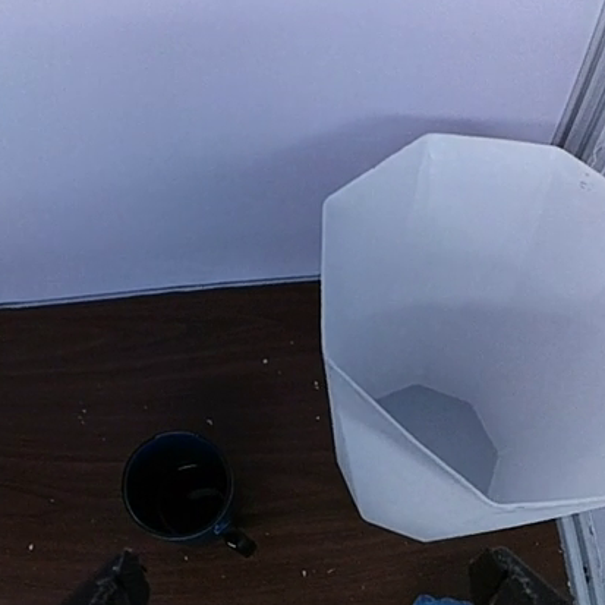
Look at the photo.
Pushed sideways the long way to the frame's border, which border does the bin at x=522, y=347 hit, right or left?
Left.
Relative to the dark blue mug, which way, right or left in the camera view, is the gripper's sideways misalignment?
Right.
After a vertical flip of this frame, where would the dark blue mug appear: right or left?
Left.
